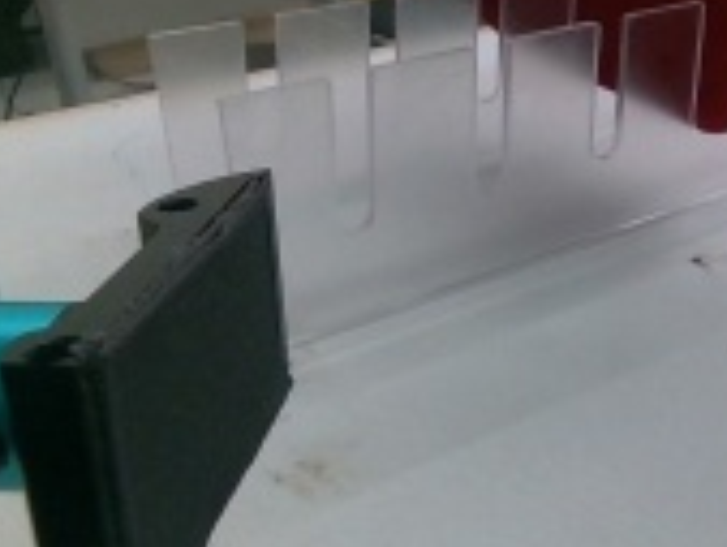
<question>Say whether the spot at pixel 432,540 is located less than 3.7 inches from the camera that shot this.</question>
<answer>No</answer>
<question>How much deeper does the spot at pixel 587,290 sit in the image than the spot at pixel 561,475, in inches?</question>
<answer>Around 2.3 inches</answer>
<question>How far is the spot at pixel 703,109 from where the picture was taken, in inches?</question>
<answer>Around 10.6 inches</answer>
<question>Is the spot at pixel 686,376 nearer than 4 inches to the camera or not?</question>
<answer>No</answer>
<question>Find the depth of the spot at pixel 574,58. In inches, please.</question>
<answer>Around 9.6 inches</answer>
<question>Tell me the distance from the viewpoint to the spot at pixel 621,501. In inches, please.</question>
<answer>Around 7.3 inches</answer>
